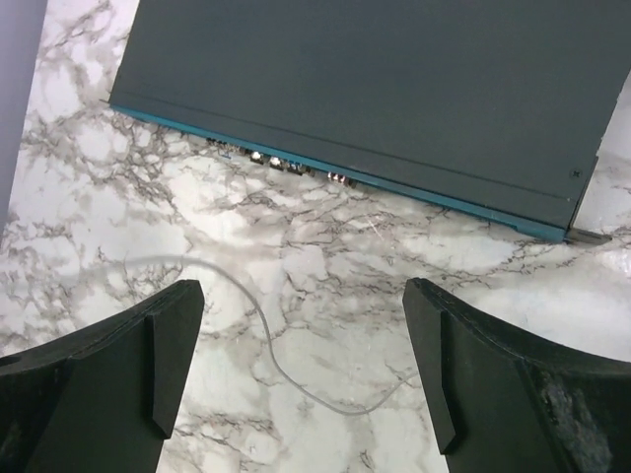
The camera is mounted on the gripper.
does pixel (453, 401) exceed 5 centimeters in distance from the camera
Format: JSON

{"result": true}

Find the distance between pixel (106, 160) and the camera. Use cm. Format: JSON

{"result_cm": 48.0}

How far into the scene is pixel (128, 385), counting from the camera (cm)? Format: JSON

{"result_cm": 9.2}

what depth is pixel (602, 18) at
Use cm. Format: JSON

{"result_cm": 20.8}

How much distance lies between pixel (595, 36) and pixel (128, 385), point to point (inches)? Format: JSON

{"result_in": 10.7}

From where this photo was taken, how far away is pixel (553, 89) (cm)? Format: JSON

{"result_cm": 21.6}

